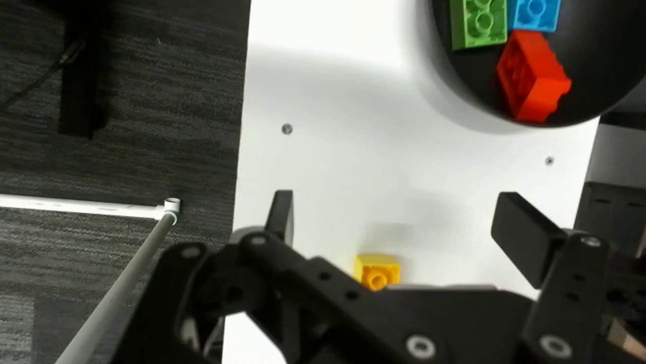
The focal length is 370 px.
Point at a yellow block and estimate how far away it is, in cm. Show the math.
Pixel: (378, 271)
Opposite edges: (353, 272), (400, 272)
Apparent size = 400 - 353 = 47 px
True size ≈ 3.6 cm
Distance from the camera = focal length * true size / apparent size = 370 * 3.6 / 47 = 28.3 cm
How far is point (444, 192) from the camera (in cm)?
30.4
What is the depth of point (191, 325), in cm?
8.3
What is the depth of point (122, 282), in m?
0.667
